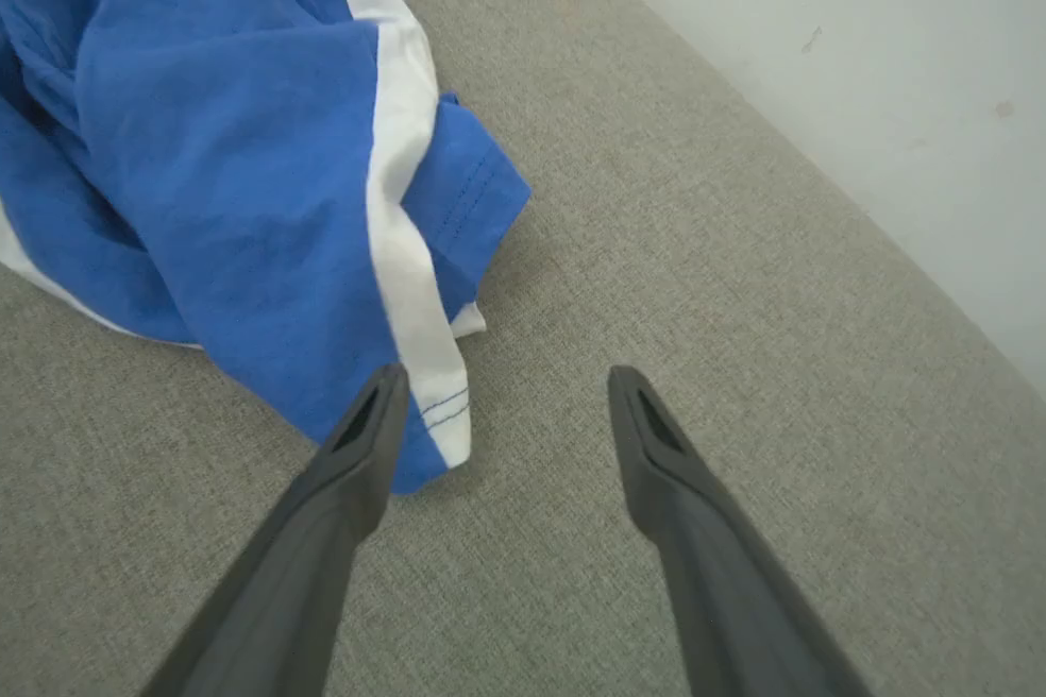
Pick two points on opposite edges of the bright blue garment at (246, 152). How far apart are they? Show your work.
True size ≈ 12.7 cm
Edges: (52, 282), (397, 52)
Size in the image = sqrt((397 - 52)^2 + (282 - 52)^2) = 415 px
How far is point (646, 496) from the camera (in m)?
0.08
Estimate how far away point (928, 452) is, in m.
0.22
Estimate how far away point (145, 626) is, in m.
0.14
